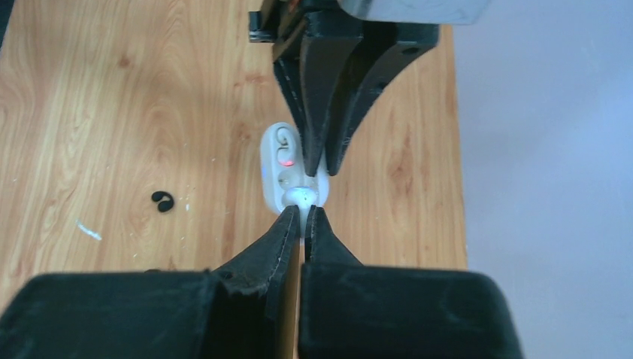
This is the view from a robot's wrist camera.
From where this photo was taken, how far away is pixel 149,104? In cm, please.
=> 40.6 centimetres, roughly.
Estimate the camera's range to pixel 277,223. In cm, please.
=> About 11.9 centimetres from the camera.
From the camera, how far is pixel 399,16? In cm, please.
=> 9.0 centimetres.
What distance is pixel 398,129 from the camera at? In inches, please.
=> It's roughly 23.0 inches from the lens.
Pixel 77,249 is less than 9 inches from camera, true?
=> nope
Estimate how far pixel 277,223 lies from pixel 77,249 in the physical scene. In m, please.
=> About 0.340 metres, straight-line.
